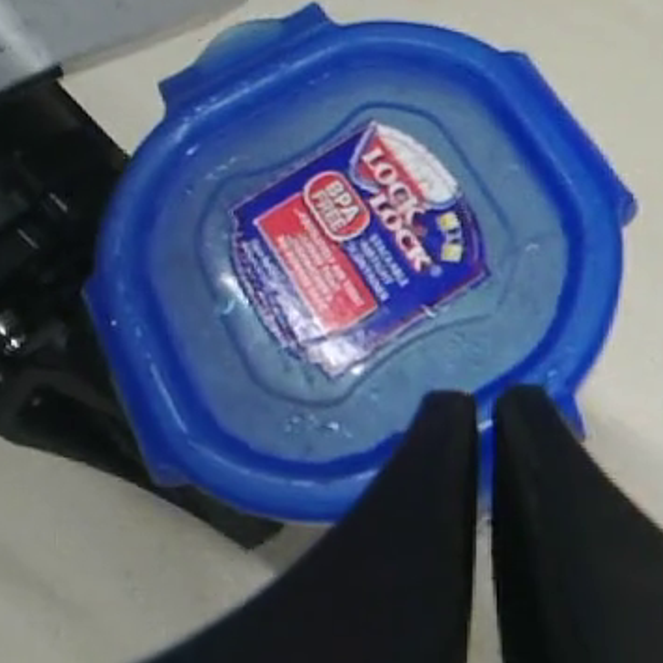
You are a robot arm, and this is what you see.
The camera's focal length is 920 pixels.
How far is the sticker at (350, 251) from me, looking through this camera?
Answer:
I'd estimate 14 cm.
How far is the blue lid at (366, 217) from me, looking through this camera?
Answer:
I'd estimate 14 cm.
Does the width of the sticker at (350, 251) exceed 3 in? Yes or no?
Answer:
no
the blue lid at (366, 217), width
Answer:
It measures about 8 cm.
